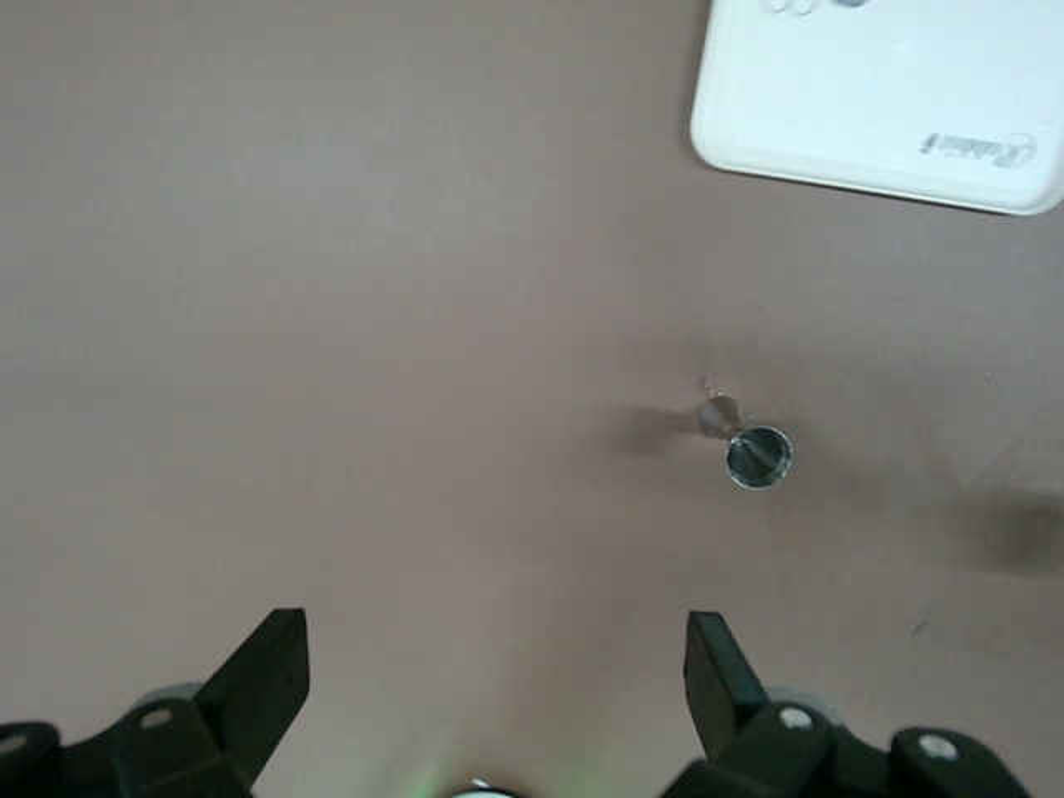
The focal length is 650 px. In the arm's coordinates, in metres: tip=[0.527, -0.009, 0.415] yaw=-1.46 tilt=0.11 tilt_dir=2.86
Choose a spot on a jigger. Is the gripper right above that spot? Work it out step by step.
Jigger: at (758, 454)
Spot straight below the gripper: (545, 387)
Gap right in the picture ≈ 0.158 m
Gap up in the picture ≈ -0.034 m
Picture right, in the arm's axes = (cos(yaw), sin(yaw)) = (cos(-1.46), sin(-1.46)) = (0.111, -0.994)
Picture up, in the arm's axes = (-sin(yaw), cos(yaw)) = (0.994, 0.111)
Move = gap right × picture right + gap up × picture up = 0.158 × (0.111, -0.994) + (-0.034) × (0.994, 0.111) = (-0.016, -0.161) m
Goal = tip + move = (0.527, -0.009) + (-0.016, -0.161) = (0.511, -0.170) m
Length of the move = √((-0.016)² + (-0.161)²) = 0.162 m
Lined up (within 0.02 m)? 0.162 ≥ 0.02, so no
